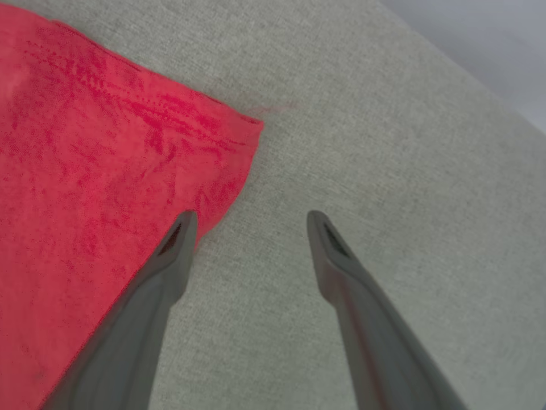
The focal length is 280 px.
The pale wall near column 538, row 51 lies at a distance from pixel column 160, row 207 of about 419 millimeters.
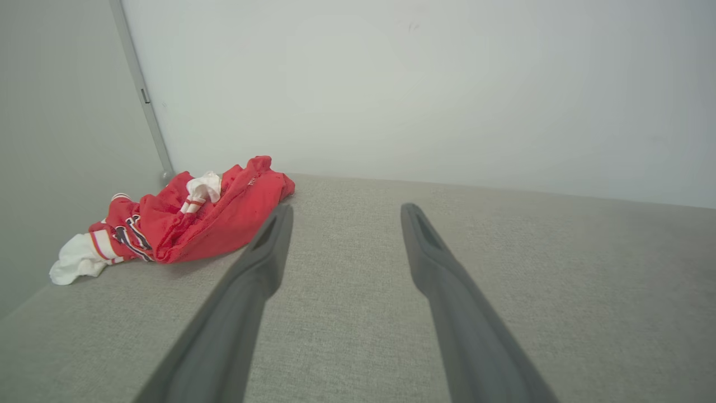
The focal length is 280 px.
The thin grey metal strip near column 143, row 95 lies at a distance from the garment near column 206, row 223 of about 642 millimeters.
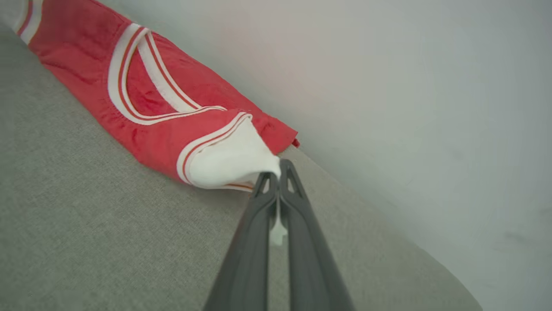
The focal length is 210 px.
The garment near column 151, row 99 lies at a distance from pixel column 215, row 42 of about 286 millimeters.
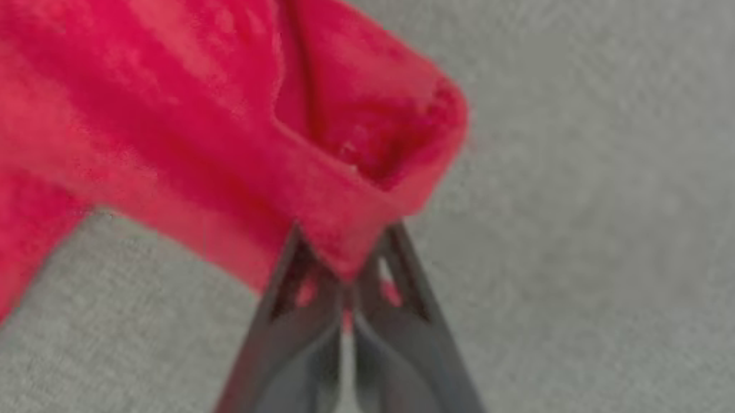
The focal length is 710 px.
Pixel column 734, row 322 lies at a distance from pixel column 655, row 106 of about 83 millimeters.
